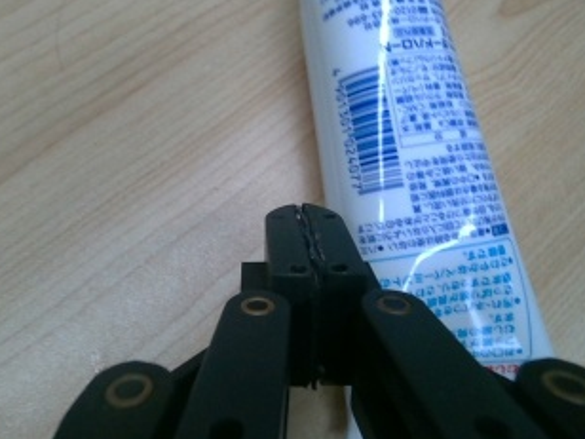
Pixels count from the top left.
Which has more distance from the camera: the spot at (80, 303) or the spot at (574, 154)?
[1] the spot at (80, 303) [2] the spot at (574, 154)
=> 2
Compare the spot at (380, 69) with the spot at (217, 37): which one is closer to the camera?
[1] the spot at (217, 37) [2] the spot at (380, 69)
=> 2
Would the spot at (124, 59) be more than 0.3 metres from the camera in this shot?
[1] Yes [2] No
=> 2
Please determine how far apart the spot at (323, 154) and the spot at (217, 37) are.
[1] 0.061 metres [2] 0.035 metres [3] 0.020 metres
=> 1
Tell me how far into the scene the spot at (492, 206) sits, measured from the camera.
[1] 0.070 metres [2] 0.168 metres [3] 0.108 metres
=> 3
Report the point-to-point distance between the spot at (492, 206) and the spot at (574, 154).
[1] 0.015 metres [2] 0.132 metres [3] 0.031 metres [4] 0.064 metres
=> 4
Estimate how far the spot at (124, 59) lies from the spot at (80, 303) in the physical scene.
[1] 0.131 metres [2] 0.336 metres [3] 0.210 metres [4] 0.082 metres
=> 4
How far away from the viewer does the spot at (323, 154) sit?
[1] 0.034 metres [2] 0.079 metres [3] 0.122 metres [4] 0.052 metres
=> 3
